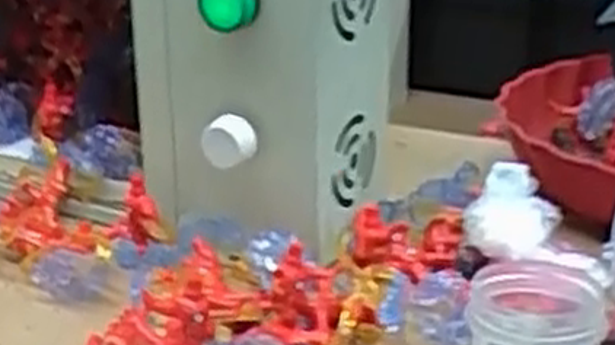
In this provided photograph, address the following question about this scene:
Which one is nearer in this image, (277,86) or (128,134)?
(277,86)

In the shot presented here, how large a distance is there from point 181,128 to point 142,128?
36 mm

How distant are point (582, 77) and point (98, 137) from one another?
31.9 cm

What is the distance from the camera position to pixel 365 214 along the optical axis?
547mm

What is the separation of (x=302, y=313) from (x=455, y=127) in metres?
0.363

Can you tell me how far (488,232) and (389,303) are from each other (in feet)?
0.220

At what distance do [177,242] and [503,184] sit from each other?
0.173m

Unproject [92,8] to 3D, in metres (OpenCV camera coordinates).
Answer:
(-0.164, -0.126, 0.836)

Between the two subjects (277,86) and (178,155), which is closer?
(277,86)

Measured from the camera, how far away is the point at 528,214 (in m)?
0.566

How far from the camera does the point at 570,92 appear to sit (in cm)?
75.8

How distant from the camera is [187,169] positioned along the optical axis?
26.41 inches

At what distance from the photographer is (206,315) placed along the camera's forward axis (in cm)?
49.1

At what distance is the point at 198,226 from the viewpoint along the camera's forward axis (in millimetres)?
582

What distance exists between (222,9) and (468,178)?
17.2 centimetres

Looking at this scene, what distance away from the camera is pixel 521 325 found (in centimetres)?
45.6

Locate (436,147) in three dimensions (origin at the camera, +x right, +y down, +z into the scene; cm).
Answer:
(9.6, -1.8, 84.3)

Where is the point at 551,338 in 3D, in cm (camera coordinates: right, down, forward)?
(9.5, 6.6, 44.7)

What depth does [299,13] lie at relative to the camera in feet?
1.861

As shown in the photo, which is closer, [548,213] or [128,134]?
[548,213]

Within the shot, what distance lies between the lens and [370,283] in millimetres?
540
